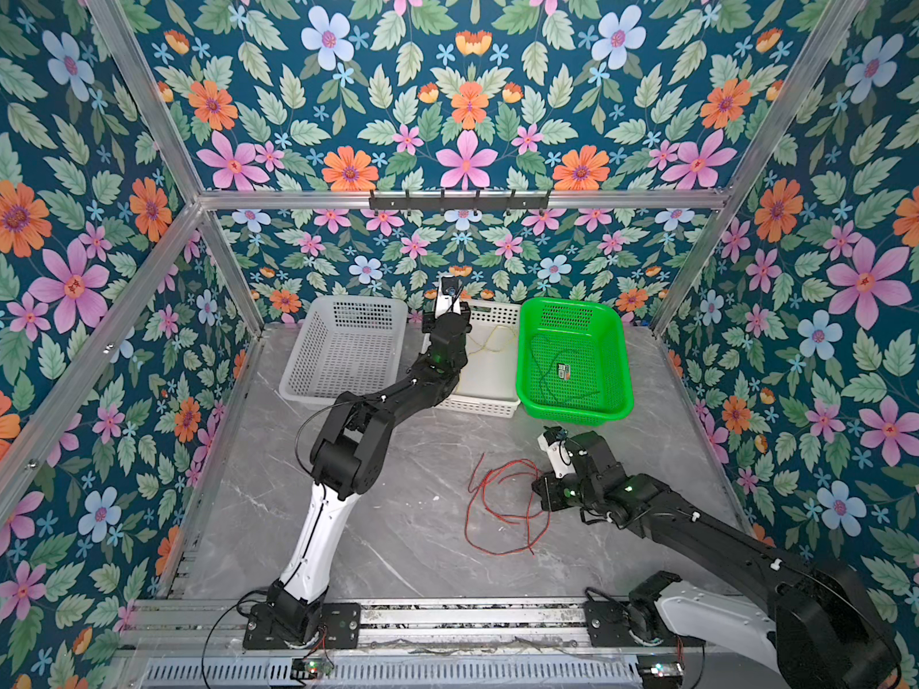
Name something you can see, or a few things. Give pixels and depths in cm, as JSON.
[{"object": "green cable", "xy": [543, 378], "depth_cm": 109.4}, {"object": "black hook bar", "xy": [477, 202], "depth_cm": 93.2}, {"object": "aluminium base rail", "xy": [149, 627], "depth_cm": 76.7}]
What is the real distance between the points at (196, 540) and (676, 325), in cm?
130.7
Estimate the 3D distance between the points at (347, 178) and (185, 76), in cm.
32.7
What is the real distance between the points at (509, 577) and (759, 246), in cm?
85.3
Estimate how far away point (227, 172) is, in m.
0.904
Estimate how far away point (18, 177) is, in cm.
57.0
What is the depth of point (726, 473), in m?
0.987
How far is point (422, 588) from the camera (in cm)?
79.7
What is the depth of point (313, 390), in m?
1.068
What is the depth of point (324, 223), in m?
1.007
